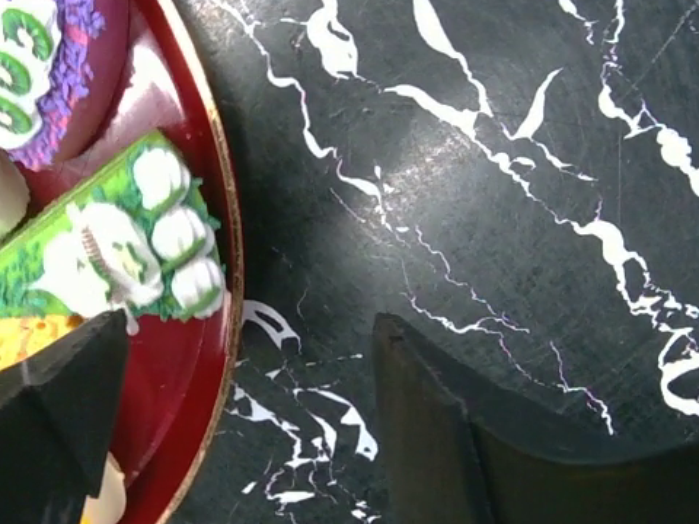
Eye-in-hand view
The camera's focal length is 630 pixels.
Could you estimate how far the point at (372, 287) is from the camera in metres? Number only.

0.208

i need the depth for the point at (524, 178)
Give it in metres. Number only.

0.204

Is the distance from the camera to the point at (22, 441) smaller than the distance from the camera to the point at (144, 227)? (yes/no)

yes

